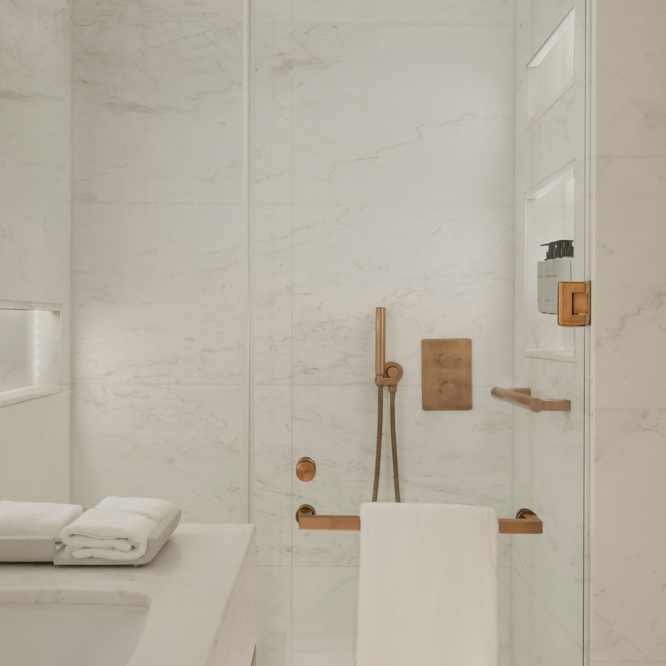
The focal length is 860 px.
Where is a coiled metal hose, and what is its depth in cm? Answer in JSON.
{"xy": [379, 440], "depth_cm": 230.1}
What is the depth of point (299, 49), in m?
2.26
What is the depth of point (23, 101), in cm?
203.8
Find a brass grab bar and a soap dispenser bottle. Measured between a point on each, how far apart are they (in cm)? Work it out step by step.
Brass grab bar: at (354, 522), depth ≈ 229.7 cm
Soap dispenser bottle: at (553, 274), depth ≈ 236.1 cm
Offset across the image ≈ 87.0 cm
Depth offset = 236.1 - 229.7 = 6.4 cm
Distance = √(offset across the image² + depth offset²) = √(87.0² + 6.4²) = 87.2 cm
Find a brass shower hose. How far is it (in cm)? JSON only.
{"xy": [392, 443], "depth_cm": 230.0}
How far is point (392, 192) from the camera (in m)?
2.28
